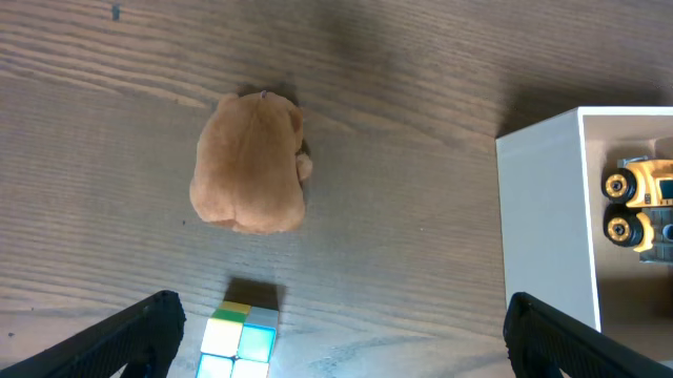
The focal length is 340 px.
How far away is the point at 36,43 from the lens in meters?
0.293

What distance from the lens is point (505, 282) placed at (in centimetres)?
33.1

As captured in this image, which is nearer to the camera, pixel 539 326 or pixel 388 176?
pixel 539 326

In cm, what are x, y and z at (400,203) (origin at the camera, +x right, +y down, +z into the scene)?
(5.7, 1.3, 32.3)

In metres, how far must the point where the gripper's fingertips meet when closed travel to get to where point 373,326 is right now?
0.237

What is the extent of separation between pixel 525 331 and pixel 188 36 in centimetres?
34.1

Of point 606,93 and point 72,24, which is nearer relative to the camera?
point 72,24

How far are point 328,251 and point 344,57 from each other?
18.5 centimetres

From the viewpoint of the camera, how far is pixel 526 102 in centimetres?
34.8

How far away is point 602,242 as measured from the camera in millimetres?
346

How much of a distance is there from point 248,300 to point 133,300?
9.6 centimetres

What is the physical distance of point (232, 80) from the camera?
1.023 feet

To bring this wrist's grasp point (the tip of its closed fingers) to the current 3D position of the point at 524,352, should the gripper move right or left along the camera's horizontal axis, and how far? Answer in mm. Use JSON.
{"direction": "right", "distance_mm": 47}

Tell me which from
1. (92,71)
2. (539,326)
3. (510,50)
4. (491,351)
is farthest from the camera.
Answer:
(510,50)

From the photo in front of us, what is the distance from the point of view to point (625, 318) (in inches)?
13.50

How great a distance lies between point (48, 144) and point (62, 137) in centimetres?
1.2

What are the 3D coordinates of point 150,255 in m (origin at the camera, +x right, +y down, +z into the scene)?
(-0.163, 0.057, 0.292)

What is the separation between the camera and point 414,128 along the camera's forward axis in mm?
331

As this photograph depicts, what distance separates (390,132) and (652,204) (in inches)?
9.72

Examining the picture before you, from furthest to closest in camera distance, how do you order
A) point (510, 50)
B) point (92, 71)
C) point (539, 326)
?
1. point (510, 50)
2. point (92, 71)
3. point (539, 326)

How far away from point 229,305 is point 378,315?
13.2cm

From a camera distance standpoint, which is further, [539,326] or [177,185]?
[177,185]

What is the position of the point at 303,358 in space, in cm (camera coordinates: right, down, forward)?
(-3.2, 15.0, 30.2)

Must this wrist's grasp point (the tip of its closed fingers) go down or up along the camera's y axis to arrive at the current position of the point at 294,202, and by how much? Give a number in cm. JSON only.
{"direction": "up", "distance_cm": 2.5}

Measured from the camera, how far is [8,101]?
0.287 meters

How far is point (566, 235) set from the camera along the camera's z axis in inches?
9.94

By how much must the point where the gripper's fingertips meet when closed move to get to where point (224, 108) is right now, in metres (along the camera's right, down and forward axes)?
(-0.081, -0.091, 0.146)
